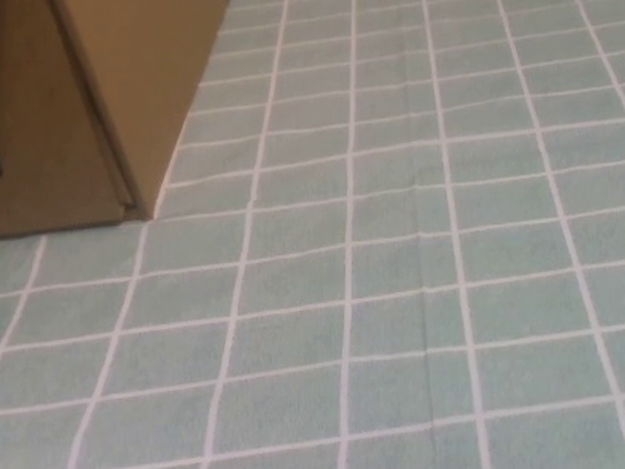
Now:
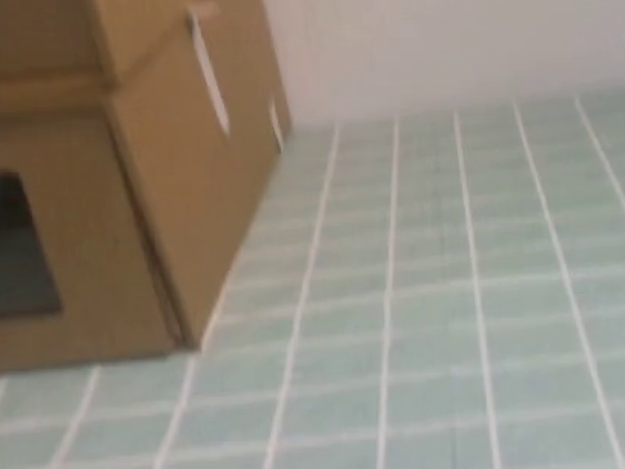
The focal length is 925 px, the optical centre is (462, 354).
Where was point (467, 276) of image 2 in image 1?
[434, 134]
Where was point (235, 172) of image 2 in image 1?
[180, 21]
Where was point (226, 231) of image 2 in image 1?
[174, 87]
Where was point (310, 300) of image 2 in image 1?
[268, 161]
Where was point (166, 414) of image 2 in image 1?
[119, 285]
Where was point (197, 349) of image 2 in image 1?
[149, 216]
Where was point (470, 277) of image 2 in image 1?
[437, 136]
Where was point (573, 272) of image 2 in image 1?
[546, 130]
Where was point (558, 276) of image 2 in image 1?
[530, 133]
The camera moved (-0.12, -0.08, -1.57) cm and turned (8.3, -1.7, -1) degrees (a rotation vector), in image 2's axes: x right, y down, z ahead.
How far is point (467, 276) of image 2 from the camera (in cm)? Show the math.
Match in image 1: (434, 134)
Lens distortion: small
With the camera's turn undone = (434, 134) rotated by (-8.3, 1.7, 1) degrees = (464, 272)
Shift in y = 272 − 276 = -4 px, too small to triangulate
Depth ≈ 50.3 cm
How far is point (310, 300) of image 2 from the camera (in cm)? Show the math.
Match in image 1: (268, 161)
Lens distortion: small
With the camera's turn undone = (268, 161) rotated by (-8.3, 1.7, 1) degrees = (302, 295)
Shift in x = 302 − 310 = -8 px, too small to triangulate
Depth ≈ 50.0 cm
